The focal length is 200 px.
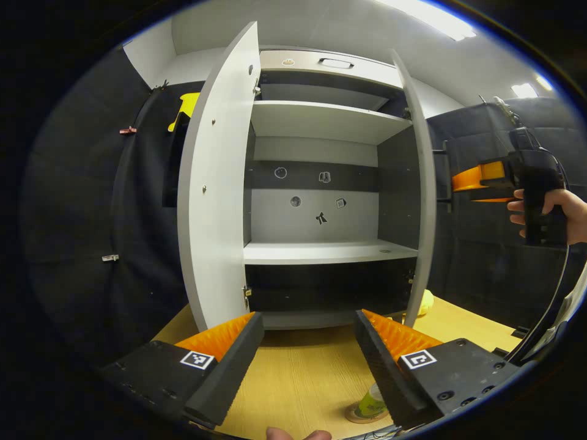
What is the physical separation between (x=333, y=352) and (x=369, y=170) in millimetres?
757

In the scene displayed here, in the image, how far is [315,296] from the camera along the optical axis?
23.58 inches

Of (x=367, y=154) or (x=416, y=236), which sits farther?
(x=367, y=154)

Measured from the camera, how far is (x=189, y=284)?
17.7cm

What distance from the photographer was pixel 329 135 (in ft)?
2.206

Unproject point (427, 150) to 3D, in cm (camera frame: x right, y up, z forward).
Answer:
(35.3, 21.6, 40.2)

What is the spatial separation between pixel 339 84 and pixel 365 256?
0.635m

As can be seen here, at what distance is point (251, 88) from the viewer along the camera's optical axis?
0.377 meters

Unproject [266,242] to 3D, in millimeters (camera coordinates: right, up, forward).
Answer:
(-96, -90, 692)

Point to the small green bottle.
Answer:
(372, 400)

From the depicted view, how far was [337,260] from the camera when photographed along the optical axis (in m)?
0.436

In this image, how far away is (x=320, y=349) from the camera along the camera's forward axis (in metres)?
0.457

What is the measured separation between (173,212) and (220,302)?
70.7 centimetres

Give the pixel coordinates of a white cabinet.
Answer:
(321, 184)

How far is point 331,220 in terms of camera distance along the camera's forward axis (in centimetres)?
73.1

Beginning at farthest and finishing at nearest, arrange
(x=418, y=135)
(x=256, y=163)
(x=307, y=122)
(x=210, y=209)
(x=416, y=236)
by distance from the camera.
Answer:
(x=256, y=163) → (x=307, y=122) → (x=416, y=236) → (x=418, y=135) → (x=210, y=209)

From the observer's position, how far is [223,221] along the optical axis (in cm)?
29.4

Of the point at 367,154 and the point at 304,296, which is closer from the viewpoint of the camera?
the point at 304,296

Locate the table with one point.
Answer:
(296,373)

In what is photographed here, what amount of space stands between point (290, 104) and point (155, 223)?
78.7cm
